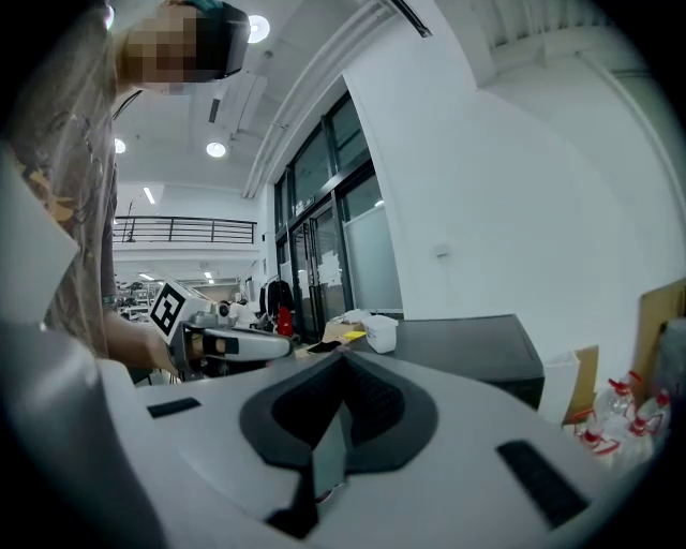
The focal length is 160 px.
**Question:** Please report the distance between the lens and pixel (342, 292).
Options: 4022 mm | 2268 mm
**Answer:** 2268 mm

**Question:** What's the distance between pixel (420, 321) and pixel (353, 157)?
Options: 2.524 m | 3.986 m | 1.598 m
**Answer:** 2.524 m

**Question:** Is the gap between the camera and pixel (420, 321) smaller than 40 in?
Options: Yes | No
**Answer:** Yes

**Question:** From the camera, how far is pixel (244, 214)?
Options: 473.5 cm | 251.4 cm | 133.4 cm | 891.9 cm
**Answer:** 473.5 cm

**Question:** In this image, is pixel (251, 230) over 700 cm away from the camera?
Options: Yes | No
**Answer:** No

